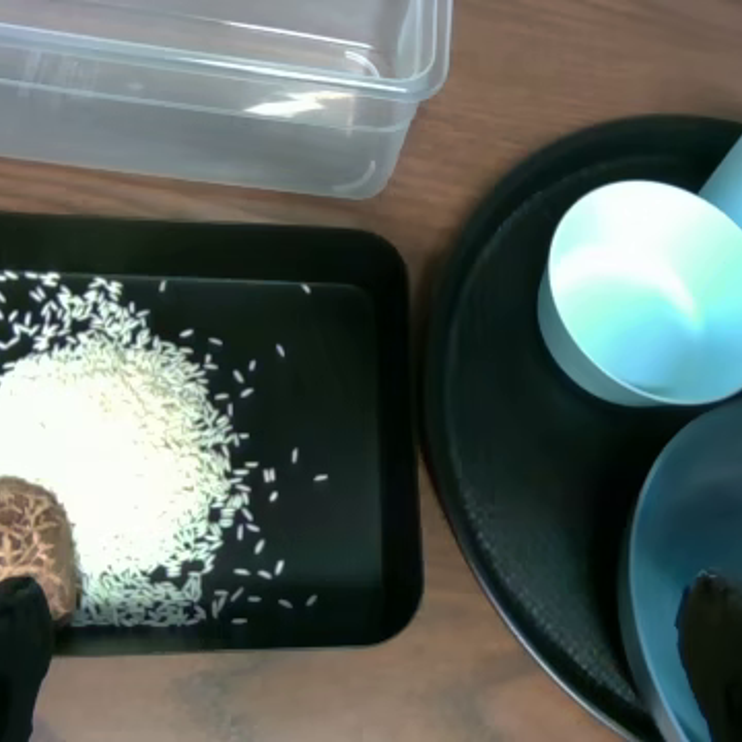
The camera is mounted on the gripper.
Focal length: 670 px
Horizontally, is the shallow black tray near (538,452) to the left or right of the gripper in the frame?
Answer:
right
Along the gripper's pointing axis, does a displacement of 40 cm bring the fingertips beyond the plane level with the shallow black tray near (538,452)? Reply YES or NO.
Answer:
YES
